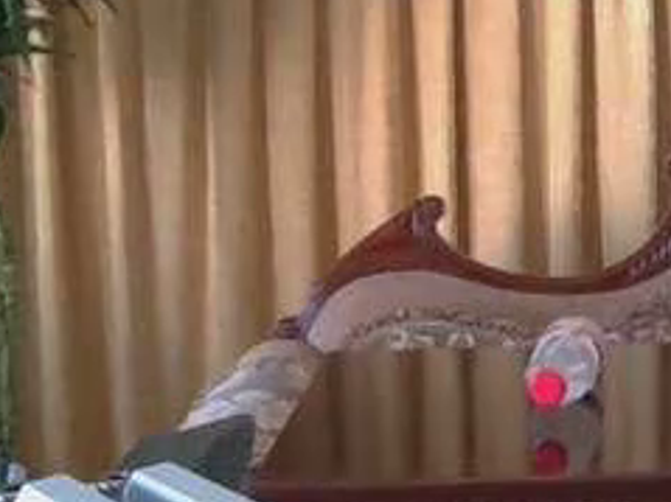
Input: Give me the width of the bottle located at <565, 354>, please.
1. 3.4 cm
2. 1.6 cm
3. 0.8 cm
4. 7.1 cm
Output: 4
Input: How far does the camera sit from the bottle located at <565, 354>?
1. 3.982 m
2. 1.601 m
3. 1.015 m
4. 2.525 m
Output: 3
